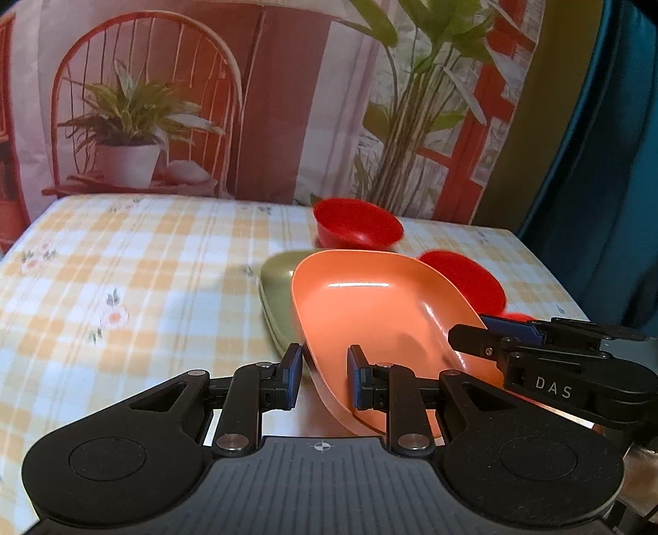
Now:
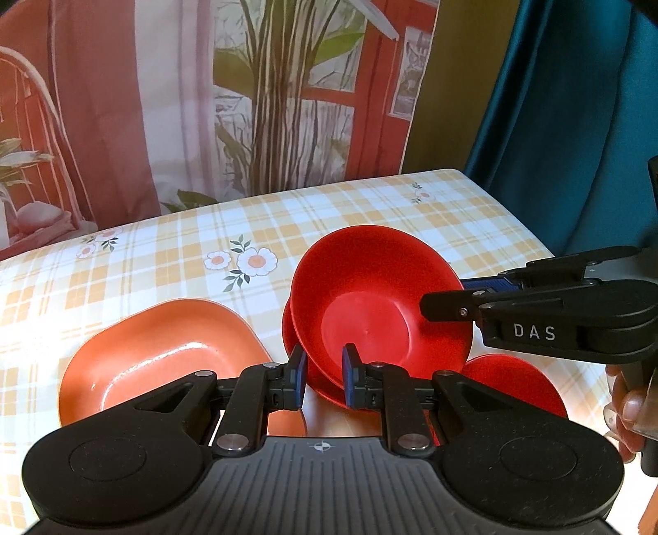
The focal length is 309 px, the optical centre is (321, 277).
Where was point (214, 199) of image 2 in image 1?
hidden
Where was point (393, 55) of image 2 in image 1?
[480, 136]
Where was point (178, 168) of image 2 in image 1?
[317, 177]
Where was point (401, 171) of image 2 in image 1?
[471, 223]
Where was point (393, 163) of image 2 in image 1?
[466, 216]
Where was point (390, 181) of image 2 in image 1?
[463, 227]
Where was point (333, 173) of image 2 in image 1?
[424, 213]
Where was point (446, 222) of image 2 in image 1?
[499, 260]
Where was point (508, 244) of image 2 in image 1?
[540, 283]
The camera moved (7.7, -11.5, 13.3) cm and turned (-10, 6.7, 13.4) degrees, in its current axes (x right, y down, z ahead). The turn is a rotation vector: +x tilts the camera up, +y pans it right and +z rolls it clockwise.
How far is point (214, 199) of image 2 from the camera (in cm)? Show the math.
Match in image 1: hidden, so can't triangulate
Estimated depth ≈ 44.0 cm
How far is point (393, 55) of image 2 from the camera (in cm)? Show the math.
Match in image 1: (480, 136)
Lens distortion: too large to triangulate
Estimated depth ≈ 34.4 cm
